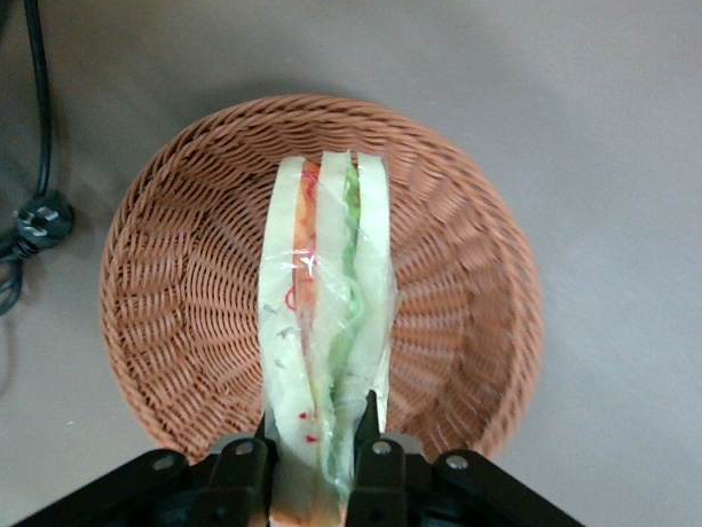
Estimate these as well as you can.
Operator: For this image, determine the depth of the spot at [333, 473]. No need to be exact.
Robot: 12cm
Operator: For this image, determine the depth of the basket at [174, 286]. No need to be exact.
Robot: 34cm
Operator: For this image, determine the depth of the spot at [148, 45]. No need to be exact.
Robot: 33cm
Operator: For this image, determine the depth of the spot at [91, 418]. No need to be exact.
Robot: 40cm
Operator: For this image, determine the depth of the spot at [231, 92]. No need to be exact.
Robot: 32cm
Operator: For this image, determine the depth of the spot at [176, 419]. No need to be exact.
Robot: 33cm
